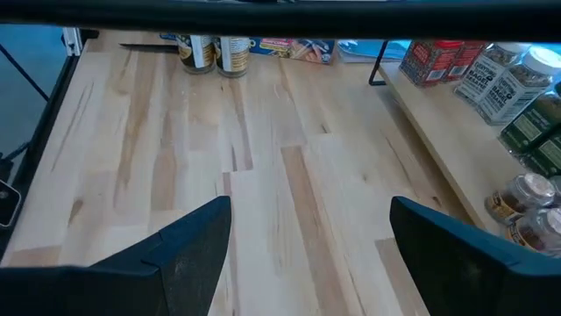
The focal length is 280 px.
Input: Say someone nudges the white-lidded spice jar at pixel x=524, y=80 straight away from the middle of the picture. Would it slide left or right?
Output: Right
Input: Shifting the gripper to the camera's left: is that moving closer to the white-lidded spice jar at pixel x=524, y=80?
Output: No
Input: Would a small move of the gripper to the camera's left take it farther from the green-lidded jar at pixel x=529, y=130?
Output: Yes
